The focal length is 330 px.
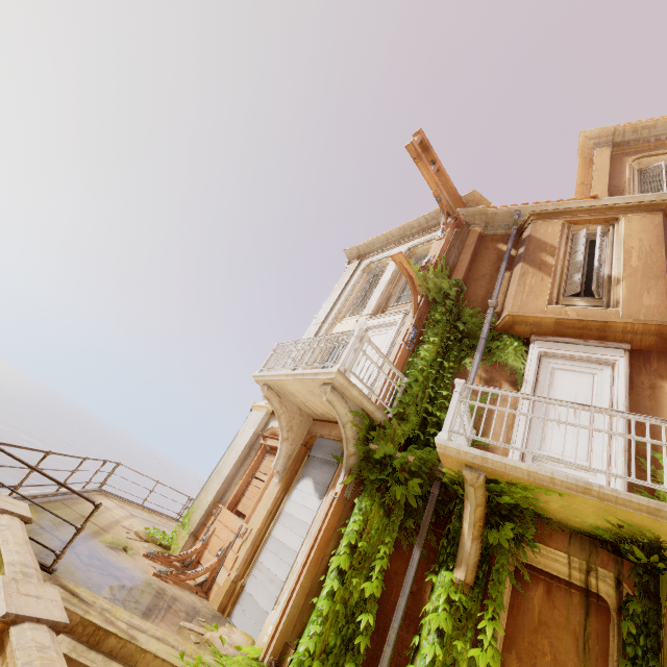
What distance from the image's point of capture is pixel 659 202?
802cm

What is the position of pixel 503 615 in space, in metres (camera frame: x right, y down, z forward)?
(2.46, 4.08, 4.82)

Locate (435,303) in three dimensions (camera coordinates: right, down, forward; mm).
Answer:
(2756, -806, 9047)

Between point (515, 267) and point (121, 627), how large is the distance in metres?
10.7

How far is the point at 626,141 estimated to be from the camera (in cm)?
1065

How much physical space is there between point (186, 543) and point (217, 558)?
5.52ft

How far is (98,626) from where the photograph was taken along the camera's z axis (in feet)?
14.0

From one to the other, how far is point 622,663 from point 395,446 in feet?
12.6

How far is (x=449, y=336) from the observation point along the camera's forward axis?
853 cm

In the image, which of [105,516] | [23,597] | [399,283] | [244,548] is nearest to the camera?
[23,597]

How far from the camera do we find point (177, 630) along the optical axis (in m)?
5.36

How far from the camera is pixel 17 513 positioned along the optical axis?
14.1ft

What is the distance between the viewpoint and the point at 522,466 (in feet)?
14.3

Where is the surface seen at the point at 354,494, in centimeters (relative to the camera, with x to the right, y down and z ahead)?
(42, 316, 655)

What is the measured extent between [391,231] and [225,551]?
1206cm

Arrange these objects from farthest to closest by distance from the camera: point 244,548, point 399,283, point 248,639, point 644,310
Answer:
point 399,283, point 244,548, point 644,310, point 248,639

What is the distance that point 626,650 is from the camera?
4137 millimetres

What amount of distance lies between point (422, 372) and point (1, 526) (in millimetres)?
7271

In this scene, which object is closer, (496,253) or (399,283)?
(496,253)

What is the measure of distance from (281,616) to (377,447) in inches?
127

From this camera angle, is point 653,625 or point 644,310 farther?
point 644,310

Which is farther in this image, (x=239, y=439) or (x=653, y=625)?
(x=239, y=439)

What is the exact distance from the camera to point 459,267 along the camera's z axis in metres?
9.79
